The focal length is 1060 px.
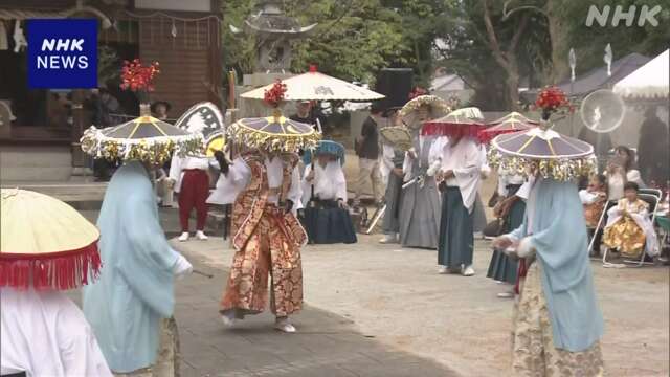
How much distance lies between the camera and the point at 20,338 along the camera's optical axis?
349cm

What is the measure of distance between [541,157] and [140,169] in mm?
2153

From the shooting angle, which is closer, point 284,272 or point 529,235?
point 529,235

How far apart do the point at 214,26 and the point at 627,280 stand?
11.6 meters

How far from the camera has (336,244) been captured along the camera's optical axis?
13516 mm

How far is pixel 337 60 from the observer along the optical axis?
2333 cm

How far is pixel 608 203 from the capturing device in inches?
475

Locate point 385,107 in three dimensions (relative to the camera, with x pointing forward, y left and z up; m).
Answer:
(18.56, -0.89, 1.42)

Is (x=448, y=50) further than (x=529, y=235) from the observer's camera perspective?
Yes

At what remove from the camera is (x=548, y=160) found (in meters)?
5.75

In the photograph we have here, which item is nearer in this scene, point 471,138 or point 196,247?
point 471,138

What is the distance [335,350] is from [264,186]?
1.37 metres

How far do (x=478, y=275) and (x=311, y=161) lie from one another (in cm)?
325

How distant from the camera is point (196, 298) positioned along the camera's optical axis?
9.62 metres

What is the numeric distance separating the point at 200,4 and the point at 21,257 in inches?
676

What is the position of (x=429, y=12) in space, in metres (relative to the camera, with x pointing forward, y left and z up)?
(30.78, -2.75, 5.12)

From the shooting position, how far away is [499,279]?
398 inches

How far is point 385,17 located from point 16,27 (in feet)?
30.4

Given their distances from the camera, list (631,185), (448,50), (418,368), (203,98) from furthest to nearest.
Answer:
(448,50) → (203,98) → (631,185) → (418,368)

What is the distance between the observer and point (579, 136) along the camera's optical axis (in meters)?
11.0

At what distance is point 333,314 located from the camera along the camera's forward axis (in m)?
8.99

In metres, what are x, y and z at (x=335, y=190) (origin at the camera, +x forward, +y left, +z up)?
(13.58, -0.01, -0.02)

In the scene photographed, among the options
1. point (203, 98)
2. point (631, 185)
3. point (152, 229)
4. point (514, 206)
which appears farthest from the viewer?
point (203, 98)
